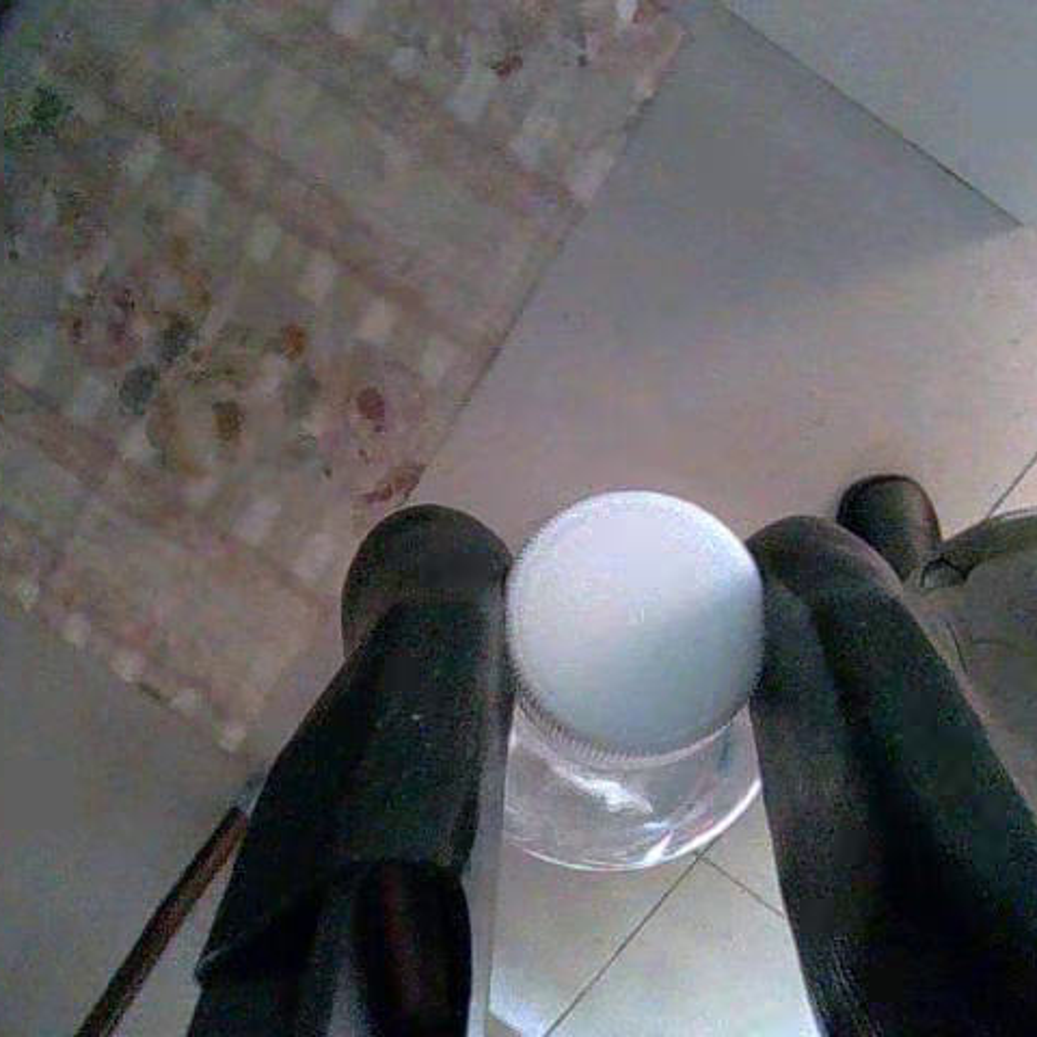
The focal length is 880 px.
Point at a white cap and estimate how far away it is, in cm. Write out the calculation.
Location: (636, 629)
Edges: (635, 493), (635, 755)
Apparent size = 755 - 493 = 262 px
Real size ≈ 2.6 cm
Depth = focal length × real size / apparent size = 880 × 2.6 / 262 = 8.7 cm
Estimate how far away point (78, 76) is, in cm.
66.5
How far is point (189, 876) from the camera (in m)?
0.663
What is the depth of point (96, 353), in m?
0.693
